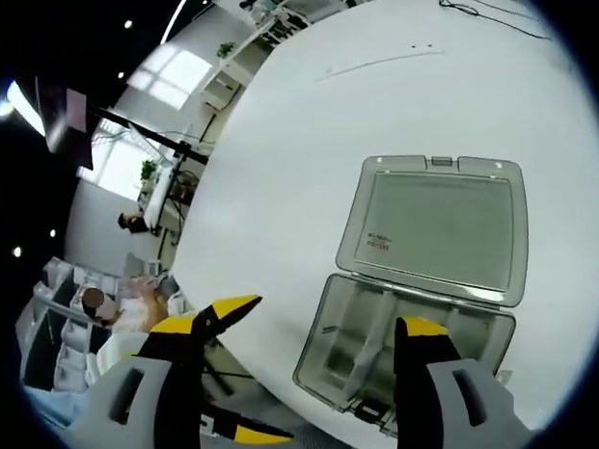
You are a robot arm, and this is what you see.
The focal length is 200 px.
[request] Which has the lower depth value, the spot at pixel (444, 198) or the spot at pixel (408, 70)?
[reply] That would be the spot at pixel (444, 198).
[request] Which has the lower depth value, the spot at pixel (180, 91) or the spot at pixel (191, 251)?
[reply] That would be the spot at pixel (191, 251).
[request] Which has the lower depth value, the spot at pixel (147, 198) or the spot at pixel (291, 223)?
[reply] That would be the spot at pixel (291, 223).
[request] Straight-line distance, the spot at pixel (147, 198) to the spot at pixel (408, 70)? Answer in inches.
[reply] Looks like 139.4 in.
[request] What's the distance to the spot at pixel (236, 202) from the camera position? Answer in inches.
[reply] 16.1 in.
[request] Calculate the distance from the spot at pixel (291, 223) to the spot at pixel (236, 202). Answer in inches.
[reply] I'd say 7.0 in.
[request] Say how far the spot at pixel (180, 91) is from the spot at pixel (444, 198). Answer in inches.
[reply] Roughly 203.5 in.
